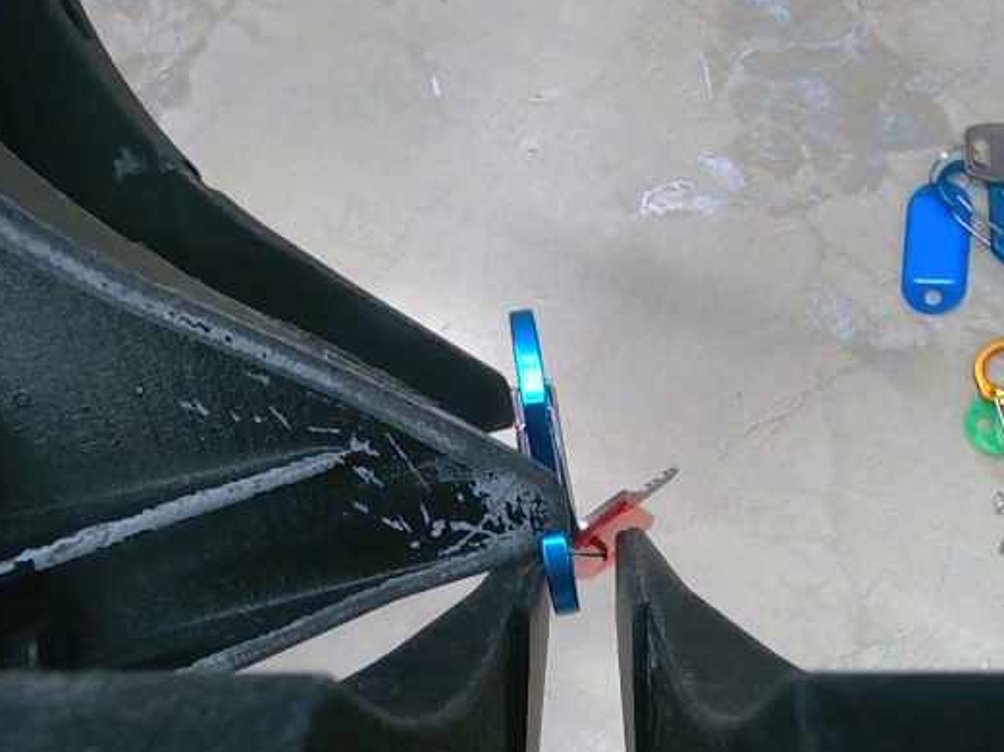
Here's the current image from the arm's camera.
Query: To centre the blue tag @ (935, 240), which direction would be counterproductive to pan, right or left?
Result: Left.
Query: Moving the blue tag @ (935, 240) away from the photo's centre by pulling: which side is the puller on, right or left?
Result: Right.
